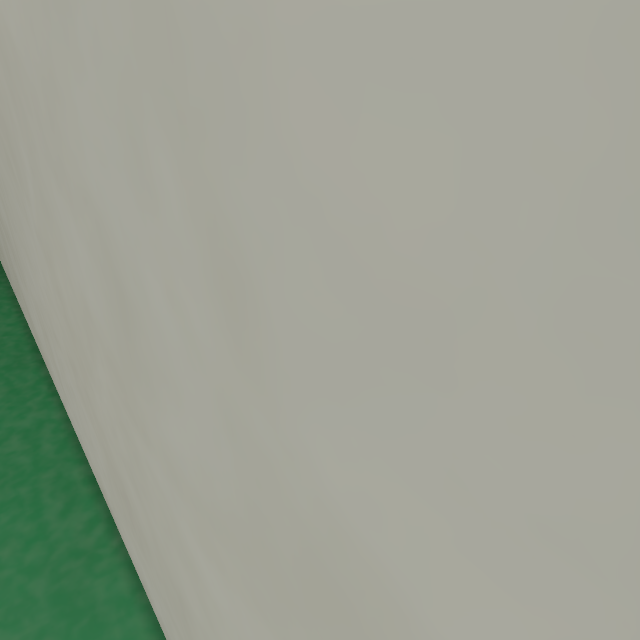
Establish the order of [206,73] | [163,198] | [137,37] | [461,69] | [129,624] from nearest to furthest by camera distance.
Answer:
1. [461,69]
2. [206,73]
3. [137,37]
4. [163,198]
5. [129,624]

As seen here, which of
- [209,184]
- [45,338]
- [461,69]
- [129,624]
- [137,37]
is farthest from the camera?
[45,338]

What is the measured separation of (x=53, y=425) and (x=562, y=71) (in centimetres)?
206.0

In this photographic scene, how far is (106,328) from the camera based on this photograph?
2.304 feet

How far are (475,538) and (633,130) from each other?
0.445 feet

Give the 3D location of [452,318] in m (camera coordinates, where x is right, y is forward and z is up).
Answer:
(0.039, 0.166, 0.000)

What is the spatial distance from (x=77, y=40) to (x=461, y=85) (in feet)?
1.270

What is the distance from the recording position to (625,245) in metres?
0.115

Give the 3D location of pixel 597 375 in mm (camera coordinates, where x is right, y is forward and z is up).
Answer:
(64, 130, -13)

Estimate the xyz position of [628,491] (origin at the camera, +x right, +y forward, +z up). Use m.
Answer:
(0.072, 0.132, -0.040)

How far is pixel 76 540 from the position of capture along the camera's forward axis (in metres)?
1.512

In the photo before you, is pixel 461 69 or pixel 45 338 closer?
pixel 461 69

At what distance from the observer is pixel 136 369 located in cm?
61.3

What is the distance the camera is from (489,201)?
141mm

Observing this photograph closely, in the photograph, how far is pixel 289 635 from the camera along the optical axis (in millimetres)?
413

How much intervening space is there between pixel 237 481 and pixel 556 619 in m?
0.277

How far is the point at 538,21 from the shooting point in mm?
117

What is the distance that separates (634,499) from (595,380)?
29 mm

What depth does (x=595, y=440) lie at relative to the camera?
0.445ft

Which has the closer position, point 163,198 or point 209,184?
point 209,184

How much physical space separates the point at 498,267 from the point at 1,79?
93.6 centimetres

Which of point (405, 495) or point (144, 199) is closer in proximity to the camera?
point (405, 495)

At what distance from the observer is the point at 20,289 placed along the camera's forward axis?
213.6 centimetres
